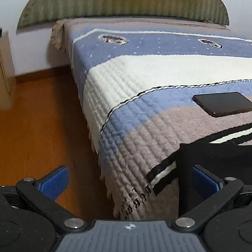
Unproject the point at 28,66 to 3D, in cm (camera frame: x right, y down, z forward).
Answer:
(-84.2, -50.9, 142.9)

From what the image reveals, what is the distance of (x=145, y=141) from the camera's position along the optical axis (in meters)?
0.308

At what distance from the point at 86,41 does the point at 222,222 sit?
824 mm

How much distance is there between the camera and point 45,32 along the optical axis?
131.5 centimetres

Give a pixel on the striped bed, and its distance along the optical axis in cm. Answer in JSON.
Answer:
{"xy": [157, 72], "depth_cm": 48.0}

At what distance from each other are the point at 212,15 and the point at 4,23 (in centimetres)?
206.3

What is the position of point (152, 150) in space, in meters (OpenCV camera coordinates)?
(0.040, 0.038, 0.289)

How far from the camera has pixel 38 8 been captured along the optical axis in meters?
1.140

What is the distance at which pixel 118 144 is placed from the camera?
34.7 centimetres

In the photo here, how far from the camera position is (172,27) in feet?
3.644

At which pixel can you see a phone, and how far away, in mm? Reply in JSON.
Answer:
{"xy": [224, 104], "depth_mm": 371}

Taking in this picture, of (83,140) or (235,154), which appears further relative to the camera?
(83,140)

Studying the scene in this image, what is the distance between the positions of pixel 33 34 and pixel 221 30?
1558 mm

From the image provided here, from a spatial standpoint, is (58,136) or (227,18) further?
(227,18)

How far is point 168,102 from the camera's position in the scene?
36.1 cm

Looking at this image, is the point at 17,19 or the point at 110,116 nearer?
the point at 110,116

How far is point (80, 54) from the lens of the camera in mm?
676

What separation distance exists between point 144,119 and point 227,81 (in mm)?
322

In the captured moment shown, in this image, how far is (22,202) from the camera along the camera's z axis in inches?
3.25
